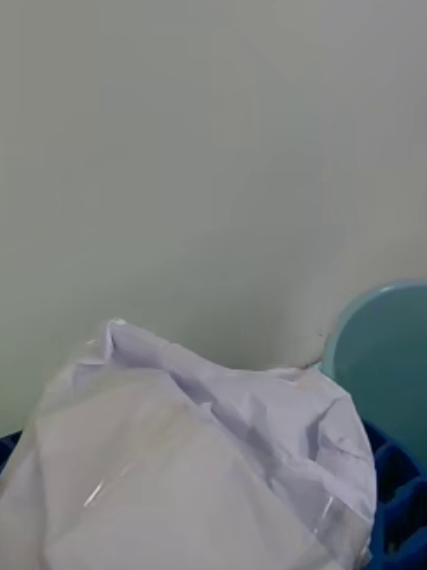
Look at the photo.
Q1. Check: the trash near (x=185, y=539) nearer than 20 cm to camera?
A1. Yep.

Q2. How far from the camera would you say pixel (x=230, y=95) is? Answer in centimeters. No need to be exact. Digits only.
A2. 31

